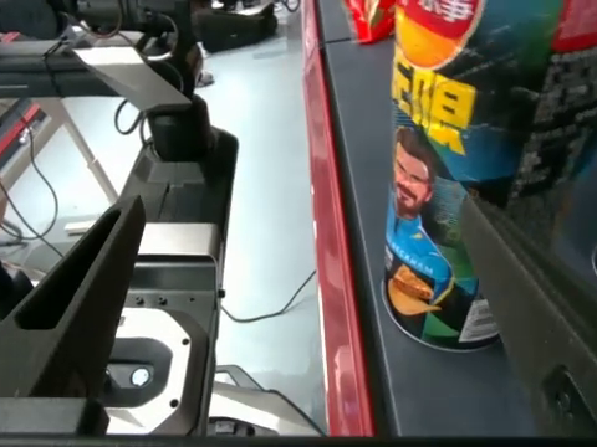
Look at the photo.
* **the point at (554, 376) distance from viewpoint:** 3.3 inches.
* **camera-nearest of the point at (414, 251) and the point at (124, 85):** The point at (414, 251).
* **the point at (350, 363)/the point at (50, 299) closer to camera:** The point at (50, 299).
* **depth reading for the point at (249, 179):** 71.0 inches.
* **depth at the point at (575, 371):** 3.1 inches.
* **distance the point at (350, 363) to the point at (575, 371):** 5.7 inches.
